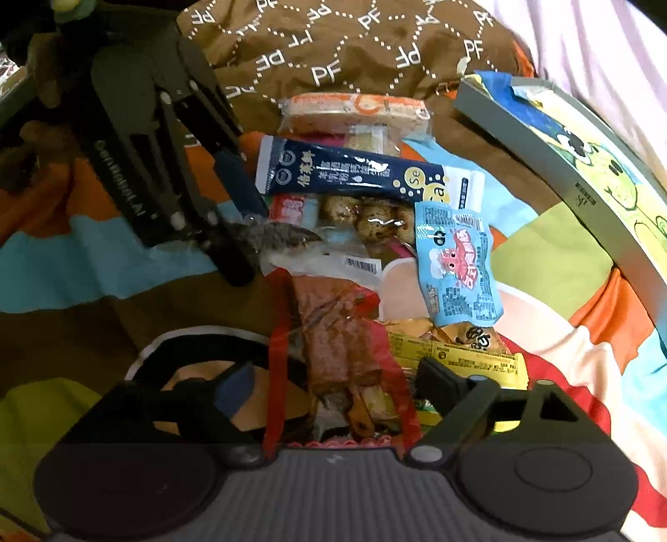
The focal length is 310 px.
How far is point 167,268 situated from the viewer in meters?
0.17

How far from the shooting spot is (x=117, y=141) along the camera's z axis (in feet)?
0.25

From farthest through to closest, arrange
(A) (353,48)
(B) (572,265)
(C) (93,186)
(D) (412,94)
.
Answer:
(D) (412,94) → (A) (353,48) → (B) (572,265) → (C) (93,186)

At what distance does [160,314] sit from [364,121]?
21.9 cm

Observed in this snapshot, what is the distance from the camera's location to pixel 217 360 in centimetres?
15.6

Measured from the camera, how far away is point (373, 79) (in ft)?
0.93

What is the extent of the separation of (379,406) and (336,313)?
52 millimetres

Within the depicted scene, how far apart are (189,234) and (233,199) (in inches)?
3.19

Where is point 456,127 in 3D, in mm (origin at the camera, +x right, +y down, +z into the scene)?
(128, -175, 281)

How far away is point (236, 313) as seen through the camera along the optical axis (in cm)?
16.7

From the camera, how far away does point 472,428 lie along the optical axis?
0.06 meters

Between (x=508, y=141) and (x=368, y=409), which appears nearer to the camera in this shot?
(x=368, y=409)

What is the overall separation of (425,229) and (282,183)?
0.11 meters

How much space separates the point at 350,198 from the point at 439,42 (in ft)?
0.81

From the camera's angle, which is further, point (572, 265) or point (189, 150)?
point (189, 150)

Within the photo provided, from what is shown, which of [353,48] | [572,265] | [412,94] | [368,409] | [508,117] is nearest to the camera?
[368,409]

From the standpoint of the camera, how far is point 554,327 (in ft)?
0.59

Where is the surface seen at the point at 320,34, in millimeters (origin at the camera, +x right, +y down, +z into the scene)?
(-20, -315, 284)

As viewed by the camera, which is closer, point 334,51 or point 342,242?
point 342,242

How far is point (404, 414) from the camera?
0.14 metres

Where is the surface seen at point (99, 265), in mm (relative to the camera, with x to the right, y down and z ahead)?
(-142, -15, 145)

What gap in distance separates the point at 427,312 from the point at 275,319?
3.83 inches

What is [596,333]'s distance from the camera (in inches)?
6.65
